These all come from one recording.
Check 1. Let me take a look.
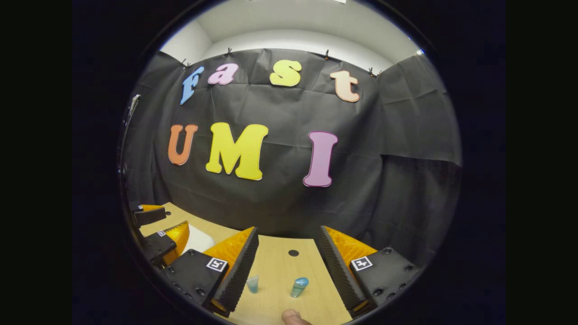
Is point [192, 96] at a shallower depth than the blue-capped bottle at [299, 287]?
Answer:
no
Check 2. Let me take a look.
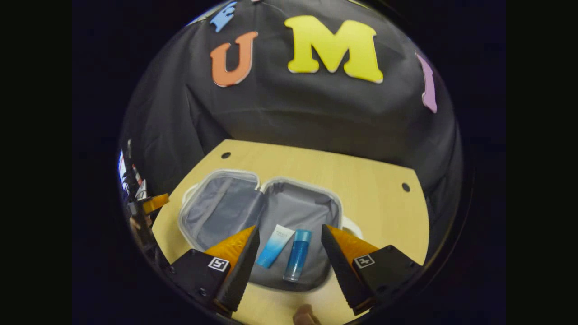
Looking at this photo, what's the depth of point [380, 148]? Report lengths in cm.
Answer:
58.3 centimetres
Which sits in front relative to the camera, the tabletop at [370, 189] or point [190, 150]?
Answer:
the tabletop at [370, 189]
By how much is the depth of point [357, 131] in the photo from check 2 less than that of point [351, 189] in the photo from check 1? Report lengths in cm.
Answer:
23.8 centimetres
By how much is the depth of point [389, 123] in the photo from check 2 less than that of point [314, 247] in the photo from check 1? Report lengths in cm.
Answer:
27.7 centimetres
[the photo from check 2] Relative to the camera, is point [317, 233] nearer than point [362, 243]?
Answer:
no
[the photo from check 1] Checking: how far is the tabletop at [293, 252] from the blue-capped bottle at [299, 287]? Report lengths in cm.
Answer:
36.5 centimetres
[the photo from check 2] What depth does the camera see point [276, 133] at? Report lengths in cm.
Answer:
66.9 centimetres
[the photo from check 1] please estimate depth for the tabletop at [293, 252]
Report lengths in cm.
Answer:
69.2 centimetres
